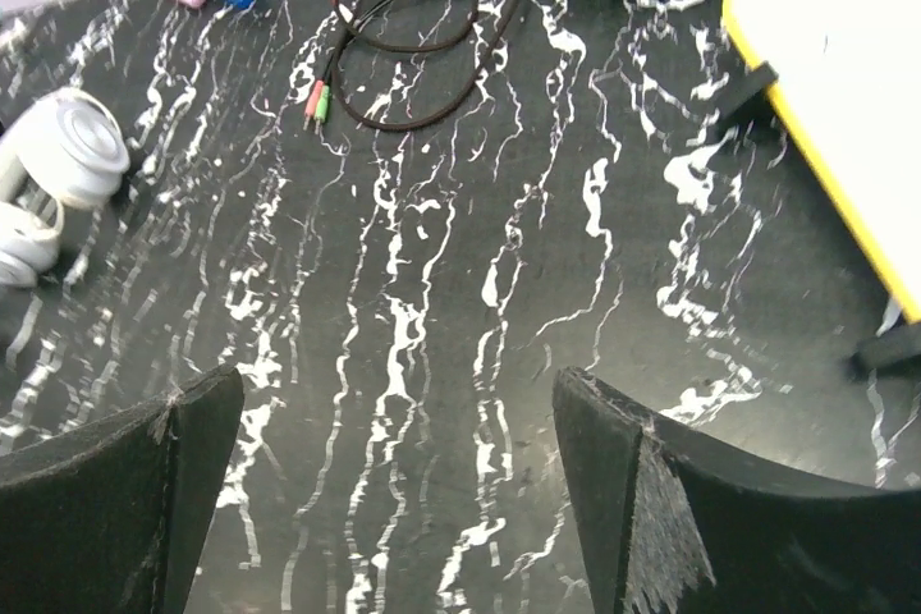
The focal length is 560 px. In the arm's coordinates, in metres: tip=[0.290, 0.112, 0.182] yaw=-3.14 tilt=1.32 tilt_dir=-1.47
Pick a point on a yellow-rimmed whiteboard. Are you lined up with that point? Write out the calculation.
Yellow-rimmed whiteboard: at (864, 58)
Spot straight below the gripper: (521, 469)
Gap right in the picture ≈ 0.185 m
Gap up in the picture ≈ 0.164 m
Picture right, in the arm's axes = (cos(yaw), sin(yaw)) = (cos(-3.14), sin(-3.14)) = (-1.000, -0.002)
Picture up, in the arm's axes = (-sin(yaw), cos(yaw)) = (0.002, -1.000)
Move = gap right × picture right + gap up × picture up = 0.185 × (-1.000, -0.002) + 0.164 × (0.002, -1.000) = (-0.185, -0.164) m
Goal = tip + move = (0.290, 0.112) + (-0.185, -0.164) = (0.105, -0.052) m
Distance to move = √((-0.185)² + (-0.164)²) = 0.247 m
Lined up (within 0.02 m)? 0.247 ≥ 0.02, so no
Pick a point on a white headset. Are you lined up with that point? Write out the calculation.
White headset: at (62, 143)
Spot straight below the gripper: (521, 469)
Gap right in the picture ≈ -0.329 m
Gap up in the picture ≈ 0.262 m
Picture right, in the arm's axes = (cos(yaw), sin(yaw)) = (cos(-3.14), sin(-3.14)) = (-1.000, -0.002)
Picture up, in the arm's axes = (-sin(yaw), cos(yaw)) = (0.002, -1.000)
Move = gap right × picture right + gap up × picture up = -0.329 × (-1.000, -0.002) + 0.262 × (0.002, -1.000) = (0.330, -0.261) m
Goal = tip + move = (0.290, 0.112) + (0.330, -0.261) = (0.620, -0.149) m
Distance to move = √(0.330² + (-0.261)²) = 0.421 m
Lined up (within 0.02 m)? 0.421 ≥ 0.02, so no
